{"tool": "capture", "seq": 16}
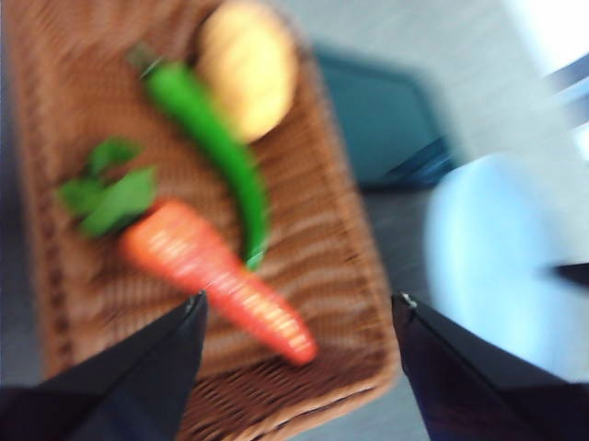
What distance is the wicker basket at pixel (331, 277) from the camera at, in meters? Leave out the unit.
0.296

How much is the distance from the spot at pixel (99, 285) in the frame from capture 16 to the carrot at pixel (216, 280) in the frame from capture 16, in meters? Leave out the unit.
0.062

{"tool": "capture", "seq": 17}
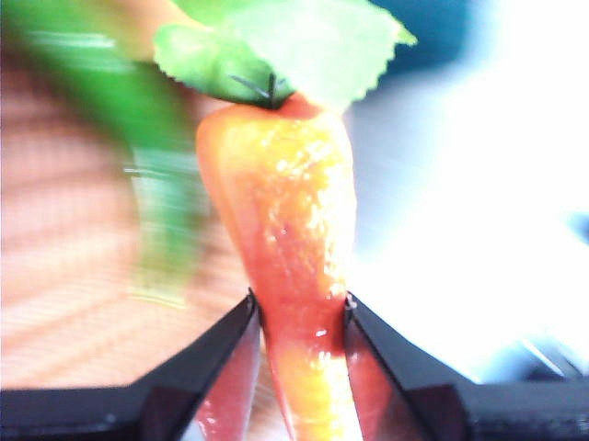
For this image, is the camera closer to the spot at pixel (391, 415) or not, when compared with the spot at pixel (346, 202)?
Yes.

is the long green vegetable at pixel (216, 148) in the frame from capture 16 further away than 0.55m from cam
No.

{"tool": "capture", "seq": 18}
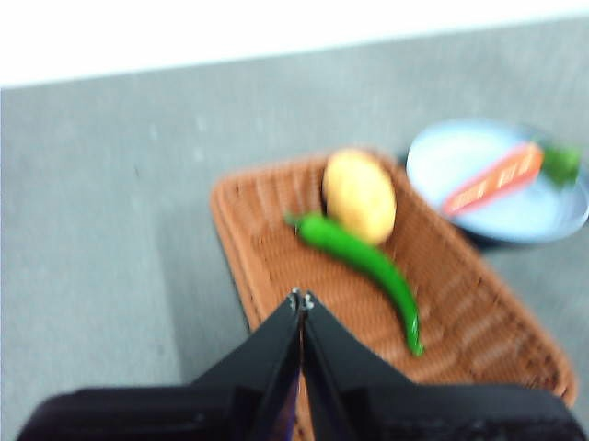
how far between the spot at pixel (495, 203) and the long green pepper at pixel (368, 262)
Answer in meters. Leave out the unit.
0.207

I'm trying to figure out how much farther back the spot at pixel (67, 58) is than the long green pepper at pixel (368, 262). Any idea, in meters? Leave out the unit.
0.270

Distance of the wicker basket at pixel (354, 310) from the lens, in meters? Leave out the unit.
0.362

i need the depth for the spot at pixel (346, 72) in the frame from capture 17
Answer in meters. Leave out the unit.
0.110

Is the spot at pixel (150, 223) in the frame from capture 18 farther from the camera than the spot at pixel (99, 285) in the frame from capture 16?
Yes.

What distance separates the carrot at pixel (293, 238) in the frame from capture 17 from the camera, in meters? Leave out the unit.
0.112

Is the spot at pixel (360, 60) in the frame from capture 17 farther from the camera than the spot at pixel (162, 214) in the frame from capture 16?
No.

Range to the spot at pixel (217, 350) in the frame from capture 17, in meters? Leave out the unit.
0.103

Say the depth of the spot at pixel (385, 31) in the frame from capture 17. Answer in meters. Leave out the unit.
0.111

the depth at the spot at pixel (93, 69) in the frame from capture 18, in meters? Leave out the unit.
0.663

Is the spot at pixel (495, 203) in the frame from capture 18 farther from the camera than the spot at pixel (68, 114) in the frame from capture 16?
Yes.

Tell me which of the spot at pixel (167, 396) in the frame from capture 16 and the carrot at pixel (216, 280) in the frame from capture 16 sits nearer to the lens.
spot at pixel (167, 396) in the frame from capture 16

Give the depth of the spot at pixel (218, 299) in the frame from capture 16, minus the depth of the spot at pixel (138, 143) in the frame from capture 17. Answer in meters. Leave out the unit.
0.077

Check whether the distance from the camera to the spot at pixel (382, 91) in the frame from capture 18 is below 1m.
Yes.

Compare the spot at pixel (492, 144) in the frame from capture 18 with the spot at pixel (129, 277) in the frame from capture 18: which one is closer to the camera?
spot at pixel (129, 277) in the frame from capture 18

